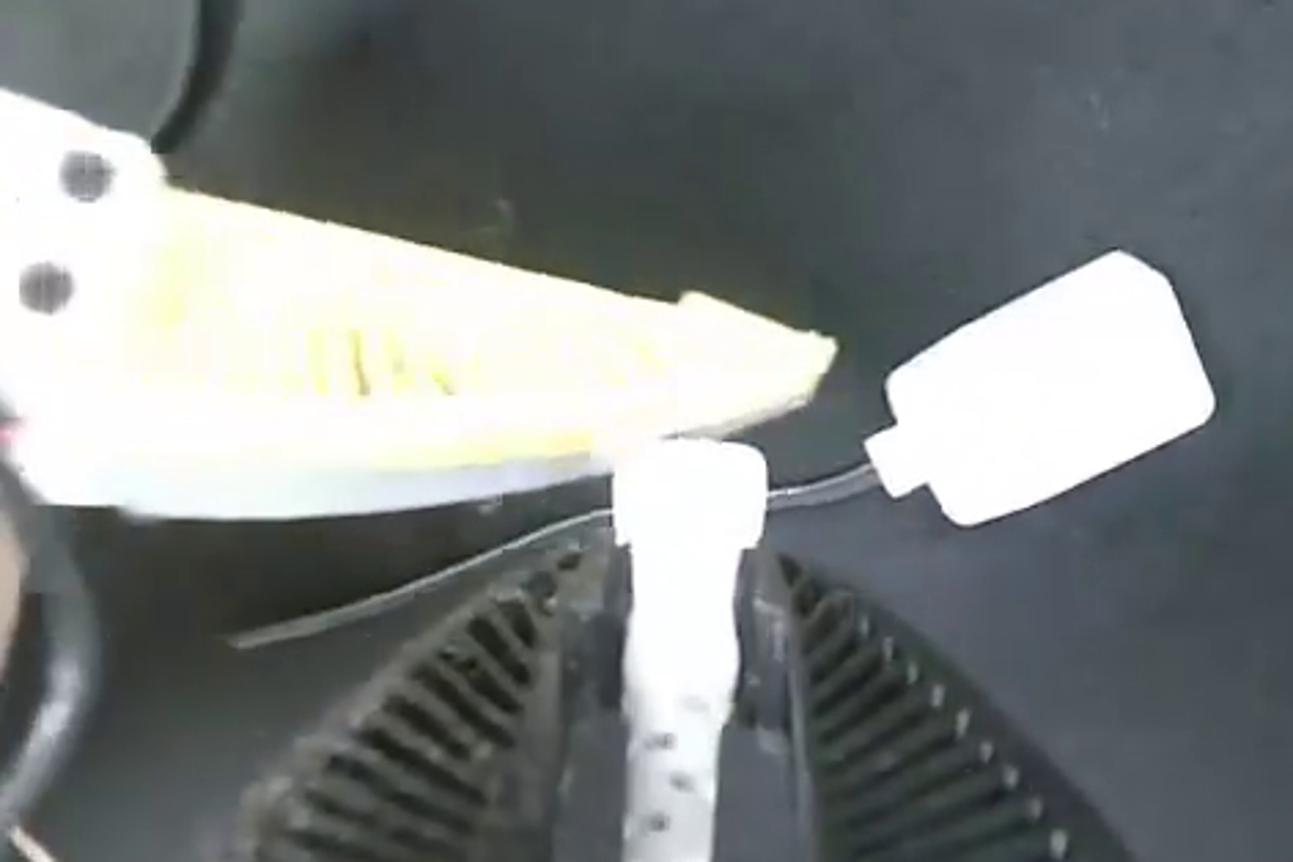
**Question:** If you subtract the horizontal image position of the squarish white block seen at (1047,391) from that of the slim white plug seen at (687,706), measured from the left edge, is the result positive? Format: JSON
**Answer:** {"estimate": "no"}

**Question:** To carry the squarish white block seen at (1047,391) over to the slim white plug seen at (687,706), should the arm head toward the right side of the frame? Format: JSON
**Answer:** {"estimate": "no"}

